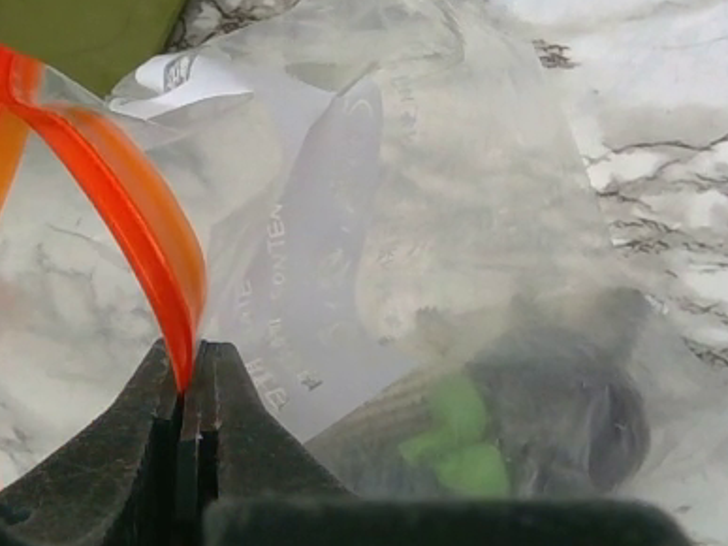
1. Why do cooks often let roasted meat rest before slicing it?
Resting helps the meat hold on to more of its juices when it is cut.
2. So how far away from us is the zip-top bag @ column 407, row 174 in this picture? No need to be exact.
15 inches.
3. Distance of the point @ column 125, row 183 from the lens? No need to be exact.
5 inches.
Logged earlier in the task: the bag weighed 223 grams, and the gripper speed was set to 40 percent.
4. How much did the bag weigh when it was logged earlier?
223 grams.
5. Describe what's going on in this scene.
A dark gripper is at the orange edge of a clear plastic bag, above a white surface with dark, marble-like veins. Inside the bag is something dark and fuzzy-looking with a bright green part. A flat olive-green shape shows in the top left corner.
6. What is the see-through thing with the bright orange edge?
A clear plastic bag.
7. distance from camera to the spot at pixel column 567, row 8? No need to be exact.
16 inches.
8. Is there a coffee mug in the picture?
No, there is no coffee mug in view.
